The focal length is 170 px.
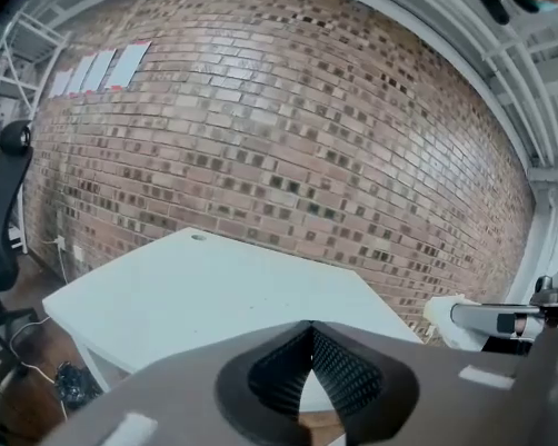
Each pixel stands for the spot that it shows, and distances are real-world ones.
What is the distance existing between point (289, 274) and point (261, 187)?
375 mm

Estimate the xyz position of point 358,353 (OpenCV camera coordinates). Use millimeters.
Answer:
(34, 59, 57)

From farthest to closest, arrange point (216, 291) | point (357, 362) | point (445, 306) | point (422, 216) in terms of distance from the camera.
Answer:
point (422, 216) → point (216, 291) → point (445, 306) → point (357, 362)

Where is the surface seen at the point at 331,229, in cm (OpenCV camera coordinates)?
(23.8, 2.9, 73.4)

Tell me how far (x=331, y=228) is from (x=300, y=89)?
0.645m

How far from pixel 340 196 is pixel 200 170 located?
61.6 centimetres

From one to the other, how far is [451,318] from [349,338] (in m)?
0.174

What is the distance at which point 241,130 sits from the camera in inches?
26.40

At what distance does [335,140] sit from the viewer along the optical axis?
67.6cm

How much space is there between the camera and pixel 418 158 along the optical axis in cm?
68.1

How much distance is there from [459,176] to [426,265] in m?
0.632

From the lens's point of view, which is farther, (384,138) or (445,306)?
(384,138)

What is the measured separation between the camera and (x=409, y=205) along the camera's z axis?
0.718m

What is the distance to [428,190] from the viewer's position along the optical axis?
704 millimetres

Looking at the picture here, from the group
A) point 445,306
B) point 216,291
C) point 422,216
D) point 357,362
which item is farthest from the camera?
point 422,216

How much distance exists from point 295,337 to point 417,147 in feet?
3.414

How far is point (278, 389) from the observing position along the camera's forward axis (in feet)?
0.207

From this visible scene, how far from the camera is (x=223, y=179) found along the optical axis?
0.700m

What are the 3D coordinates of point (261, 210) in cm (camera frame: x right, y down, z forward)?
(-7.4, -5.2, 72.0)

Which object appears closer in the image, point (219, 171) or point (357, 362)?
point (357, 362)

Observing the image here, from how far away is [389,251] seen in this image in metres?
0.753

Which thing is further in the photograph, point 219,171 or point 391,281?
point 391,281

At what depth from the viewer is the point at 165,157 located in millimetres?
680
